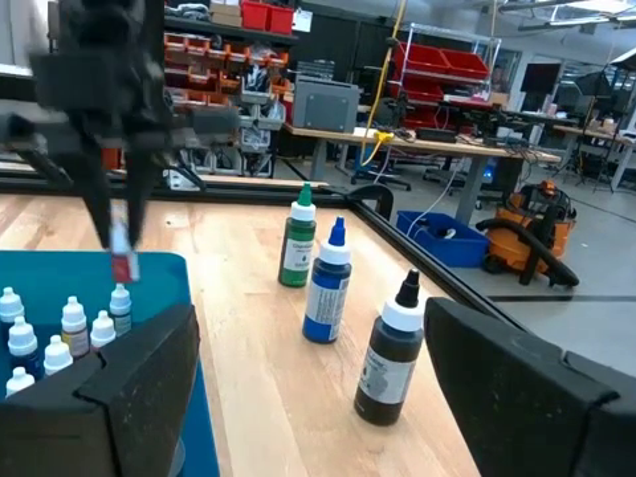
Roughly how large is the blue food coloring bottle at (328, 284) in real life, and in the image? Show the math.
Real span ≈ 12.0 cm
Endpoints: (319, 342), (340, 217)
Span in pixels = √((340 - 319)² + (342 - 217)²) = 127 px
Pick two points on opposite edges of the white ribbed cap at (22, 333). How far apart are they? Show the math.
Real span ≈ 2.7 cm
Endpoints: (22, 317), (22, 355)
Span in pixels = 355 - 317 = 38 px
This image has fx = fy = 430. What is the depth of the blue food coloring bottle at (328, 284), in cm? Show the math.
Depth = focal length · real span / span in pixels = 430 · 12.0 / 127 = 40.6 cm
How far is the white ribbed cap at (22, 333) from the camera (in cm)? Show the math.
Depth = focal length · real span / span in pixels = 430 · 2.7 / 38 = 30.6 cm
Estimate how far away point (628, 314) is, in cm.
234.5
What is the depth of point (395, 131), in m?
2.51
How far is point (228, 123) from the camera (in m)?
0.29
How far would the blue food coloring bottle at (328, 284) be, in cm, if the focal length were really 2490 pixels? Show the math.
Depth = focal length · real span / span in pixels = 2490 · 12.0 / 127 = 235.3 cm
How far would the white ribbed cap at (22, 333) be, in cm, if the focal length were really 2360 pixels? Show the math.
Depth = focal length · real span / span in pixels = 2360 · 2.7 / 38 = 167.7 cm
